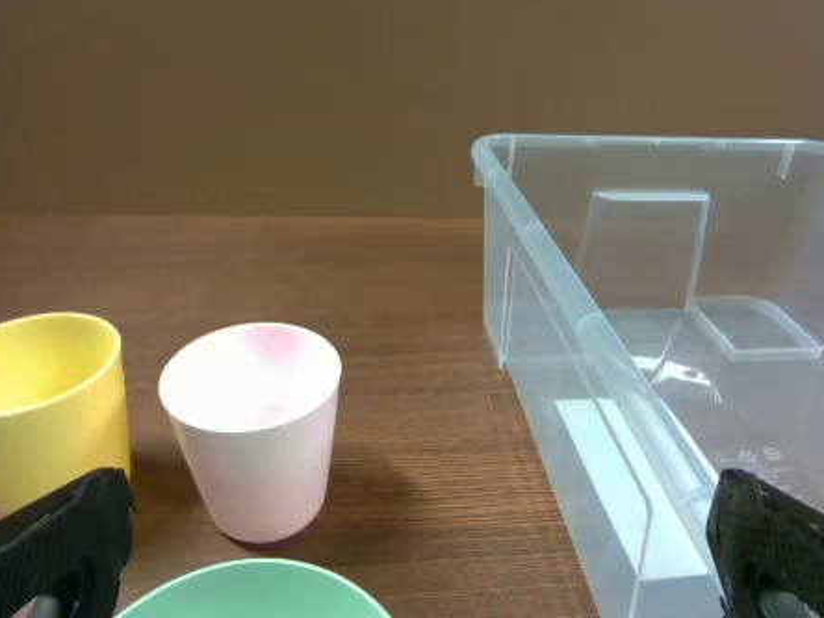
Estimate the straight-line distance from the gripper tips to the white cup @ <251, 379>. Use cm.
Approx. 22.5 cm
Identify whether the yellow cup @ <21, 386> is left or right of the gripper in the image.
Left
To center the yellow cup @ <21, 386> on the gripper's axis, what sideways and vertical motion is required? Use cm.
Left 20.0 cm, then down 10.3 cm
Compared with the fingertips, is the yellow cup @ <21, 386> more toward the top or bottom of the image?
Top
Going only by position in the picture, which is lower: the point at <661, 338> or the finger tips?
The finger tips
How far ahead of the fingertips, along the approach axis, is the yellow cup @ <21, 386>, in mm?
Approx. 172 mm
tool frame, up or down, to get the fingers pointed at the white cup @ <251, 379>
Down
